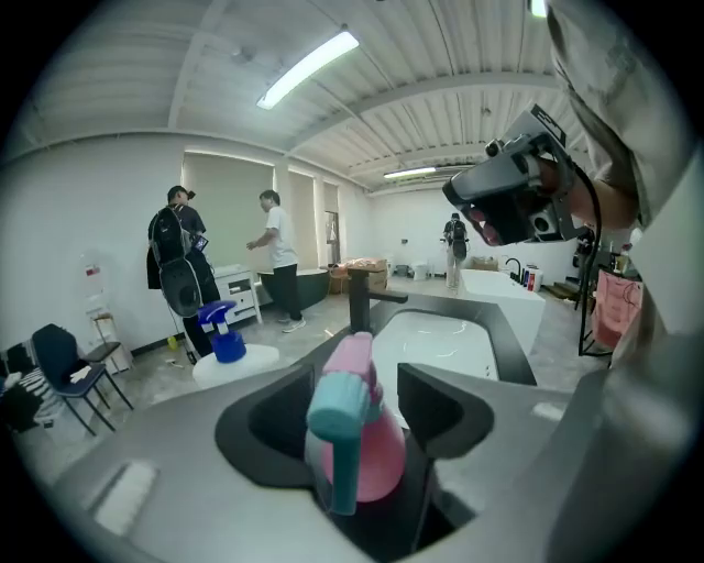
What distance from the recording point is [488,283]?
1508 mm

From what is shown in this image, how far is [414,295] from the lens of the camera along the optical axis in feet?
2.269

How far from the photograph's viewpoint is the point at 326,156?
286.3cm

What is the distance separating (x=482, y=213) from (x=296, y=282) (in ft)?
6.523

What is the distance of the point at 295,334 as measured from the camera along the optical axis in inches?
70.08

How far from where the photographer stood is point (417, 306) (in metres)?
0.590

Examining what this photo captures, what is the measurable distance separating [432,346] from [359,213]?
4.650m

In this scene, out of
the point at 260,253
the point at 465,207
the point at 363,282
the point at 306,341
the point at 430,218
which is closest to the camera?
the point at 465,207

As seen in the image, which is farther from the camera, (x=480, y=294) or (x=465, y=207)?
(x=480, y=294)

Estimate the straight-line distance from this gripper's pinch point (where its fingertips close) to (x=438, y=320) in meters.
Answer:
0.456

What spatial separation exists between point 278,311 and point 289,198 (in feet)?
6.605

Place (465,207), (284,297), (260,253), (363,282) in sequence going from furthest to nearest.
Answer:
(260,253) → (284,297) → (363,282) → (465,207)

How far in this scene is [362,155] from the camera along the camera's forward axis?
289.2 centimetres

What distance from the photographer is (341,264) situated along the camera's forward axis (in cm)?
317.0

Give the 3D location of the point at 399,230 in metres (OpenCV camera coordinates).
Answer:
(1.315, -1.544, 4.587)

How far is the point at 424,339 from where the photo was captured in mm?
400

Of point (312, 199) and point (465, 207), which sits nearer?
point (465, 207)

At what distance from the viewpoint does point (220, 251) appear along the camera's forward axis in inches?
77.16

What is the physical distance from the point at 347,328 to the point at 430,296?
415 mm

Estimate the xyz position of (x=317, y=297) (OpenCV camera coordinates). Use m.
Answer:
(-0.615, 0.232, 2.712)

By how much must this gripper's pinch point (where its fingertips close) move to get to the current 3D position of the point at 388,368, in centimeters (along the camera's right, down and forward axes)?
(6.2, 11.9, 20.0)

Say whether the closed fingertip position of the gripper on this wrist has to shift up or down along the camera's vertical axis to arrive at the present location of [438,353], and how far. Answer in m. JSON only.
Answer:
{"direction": "down", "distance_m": 0.108}

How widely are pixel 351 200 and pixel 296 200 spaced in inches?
68.62

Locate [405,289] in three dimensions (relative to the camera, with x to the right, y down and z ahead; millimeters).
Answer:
(1042, 127, 3307)

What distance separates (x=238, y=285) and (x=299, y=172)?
246.4 centimetres

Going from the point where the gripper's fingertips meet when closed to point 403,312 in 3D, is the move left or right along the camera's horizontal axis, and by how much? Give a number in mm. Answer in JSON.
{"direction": "right", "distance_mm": 158}

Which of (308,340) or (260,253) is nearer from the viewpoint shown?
(308,340)
